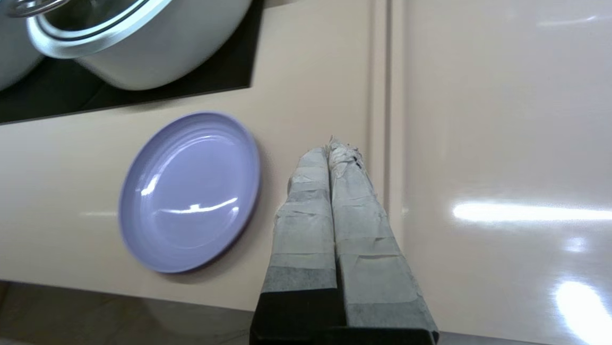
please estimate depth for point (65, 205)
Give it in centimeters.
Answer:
Estimated at 48.2 centimeters.
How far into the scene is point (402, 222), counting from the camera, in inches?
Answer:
That's 12.4 inches.
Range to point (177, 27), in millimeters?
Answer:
411 millimeters or so.
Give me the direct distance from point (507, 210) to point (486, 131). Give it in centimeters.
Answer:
Approximately 7.7 centimeters.
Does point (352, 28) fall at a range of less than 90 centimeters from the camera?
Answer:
yes
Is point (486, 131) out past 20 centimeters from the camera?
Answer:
yes
